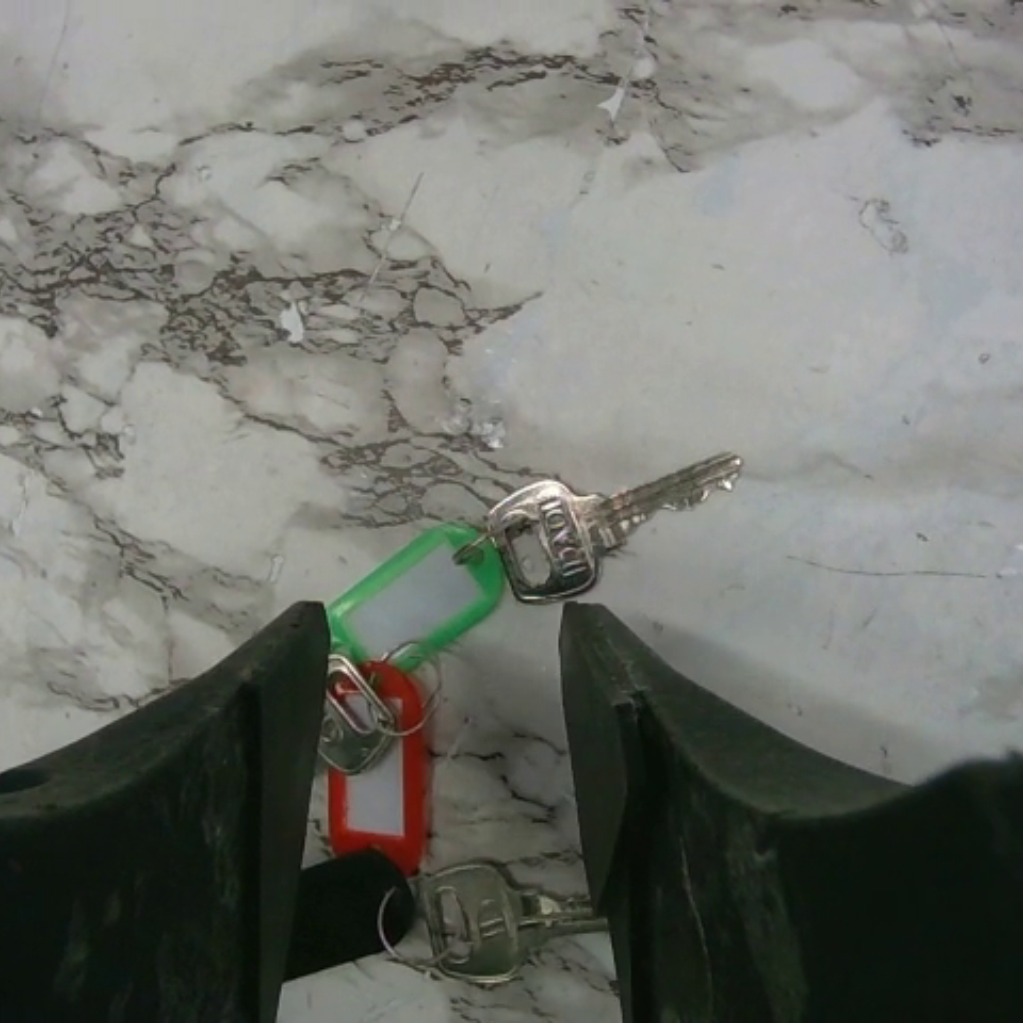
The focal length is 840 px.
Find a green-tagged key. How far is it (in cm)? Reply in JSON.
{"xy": [418, 602], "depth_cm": 18.2}
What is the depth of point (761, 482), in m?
0.167
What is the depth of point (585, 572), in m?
0.176
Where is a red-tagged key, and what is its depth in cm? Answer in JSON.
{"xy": [376, 804], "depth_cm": 18.3}
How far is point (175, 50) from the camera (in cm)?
20.8
